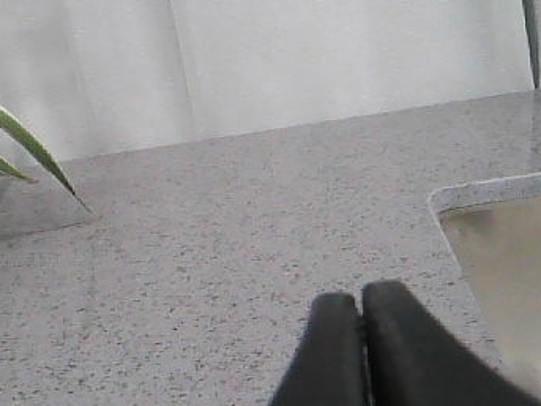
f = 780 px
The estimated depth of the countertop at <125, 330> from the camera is 39.9 centimetres.
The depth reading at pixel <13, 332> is 41.8 centimetres.
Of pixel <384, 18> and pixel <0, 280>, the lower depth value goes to pixel <0, 280>.
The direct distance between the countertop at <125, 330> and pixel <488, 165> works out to 28.0 centimetres.
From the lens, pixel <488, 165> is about 53.9 centimetres away.
